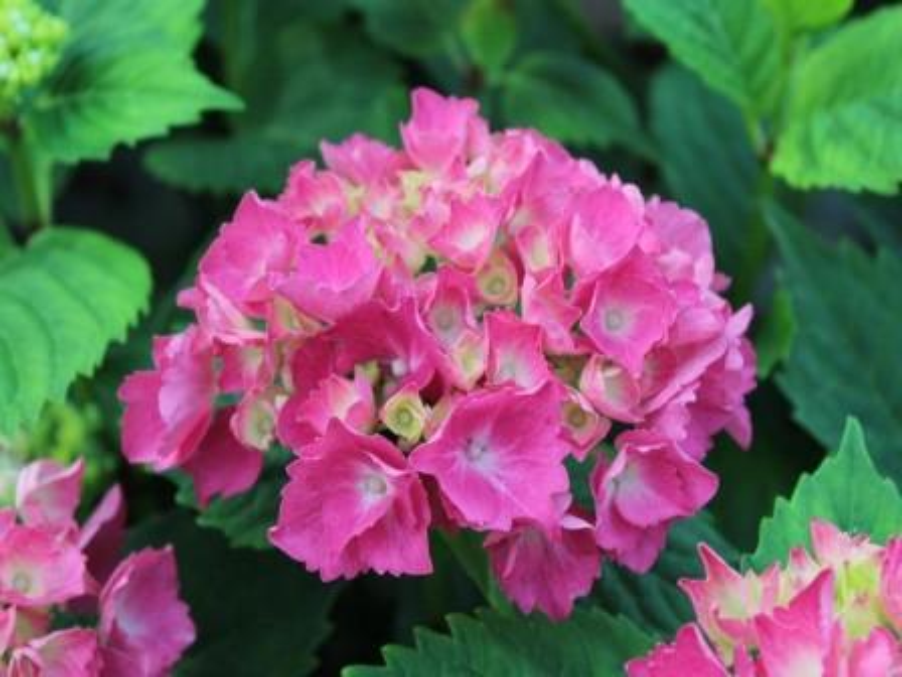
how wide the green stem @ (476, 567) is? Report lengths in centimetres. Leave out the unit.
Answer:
0.6
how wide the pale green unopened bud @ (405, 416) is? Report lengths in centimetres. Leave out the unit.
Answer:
1.1
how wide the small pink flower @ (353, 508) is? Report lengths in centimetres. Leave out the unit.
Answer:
4.0
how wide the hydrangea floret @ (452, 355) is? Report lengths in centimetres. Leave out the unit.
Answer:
14.4
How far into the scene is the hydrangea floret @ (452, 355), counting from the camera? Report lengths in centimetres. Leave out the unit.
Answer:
59.3
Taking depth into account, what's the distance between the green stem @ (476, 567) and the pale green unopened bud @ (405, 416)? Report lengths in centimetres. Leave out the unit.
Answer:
8.1
